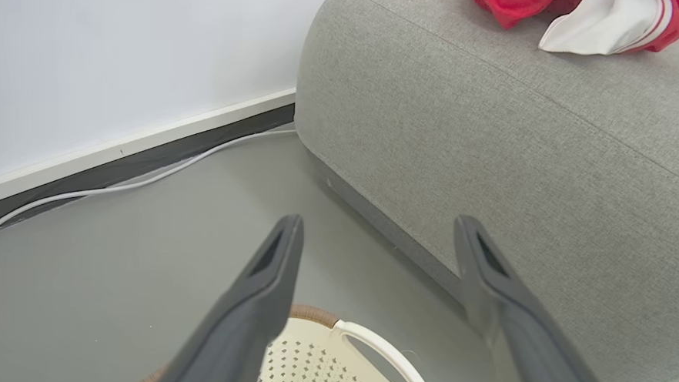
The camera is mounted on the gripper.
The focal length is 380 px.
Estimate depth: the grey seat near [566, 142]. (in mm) roughly 288 millimetres
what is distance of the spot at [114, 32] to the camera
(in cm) roughly 43.8 centimetres
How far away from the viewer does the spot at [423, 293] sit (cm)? roughly 49.6 centimetres
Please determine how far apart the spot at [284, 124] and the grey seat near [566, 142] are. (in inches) roughly 19.8 inches
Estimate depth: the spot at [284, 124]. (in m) roughly 0.696 metres
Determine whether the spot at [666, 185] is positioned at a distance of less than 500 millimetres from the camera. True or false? true
